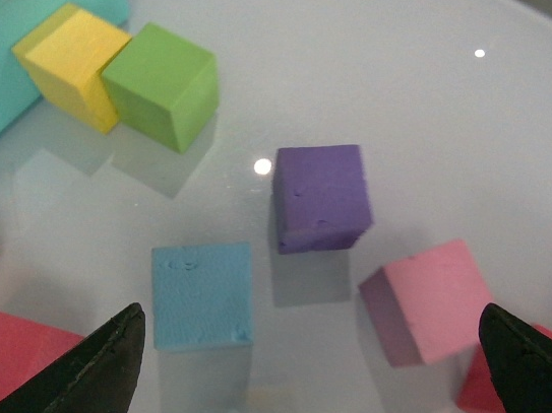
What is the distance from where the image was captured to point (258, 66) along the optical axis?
386mm

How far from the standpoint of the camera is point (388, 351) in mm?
281

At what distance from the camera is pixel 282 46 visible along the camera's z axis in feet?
1.31

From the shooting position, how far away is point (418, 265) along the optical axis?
0.25m

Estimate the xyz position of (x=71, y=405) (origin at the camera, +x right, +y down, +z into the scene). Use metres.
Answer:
(-0.035, 0.034, 0.067)

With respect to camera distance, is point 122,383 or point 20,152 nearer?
point 122,383

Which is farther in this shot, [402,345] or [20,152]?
[20,152]

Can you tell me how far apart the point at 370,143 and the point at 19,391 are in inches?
13.07

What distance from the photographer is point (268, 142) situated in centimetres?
35.2

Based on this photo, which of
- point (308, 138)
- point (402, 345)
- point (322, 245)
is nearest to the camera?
point (402, 345)

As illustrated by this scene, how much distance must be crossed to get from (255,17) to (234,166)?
0.568 ft

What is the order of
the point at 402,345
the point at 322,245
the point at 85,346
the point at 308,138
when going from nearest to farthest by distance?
the point at 85,346, the point at 402,345, the point at 322,245, the point at 308,138

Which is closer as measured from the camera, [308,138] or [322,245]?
[322,245]

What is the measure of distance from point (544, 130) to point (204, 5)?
355 millimetres

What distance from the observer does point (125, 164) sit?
333 millimetres

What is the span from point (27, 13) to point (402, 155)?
310 millimetres

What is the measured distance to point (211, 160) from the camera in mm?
341

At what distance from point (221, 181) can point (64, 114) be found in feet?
0.48

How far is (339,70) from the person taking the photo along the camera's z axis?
0.40m

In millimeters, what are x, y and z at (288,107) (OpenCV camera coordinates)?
(11, -89, 369)

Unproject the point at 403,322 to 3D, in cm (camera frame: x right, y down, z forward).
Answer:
(7.8, 7.1, 24.3)

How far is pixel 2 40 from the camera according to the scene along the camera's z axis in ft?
0.95

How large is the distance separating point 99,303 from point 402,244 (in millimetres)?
234
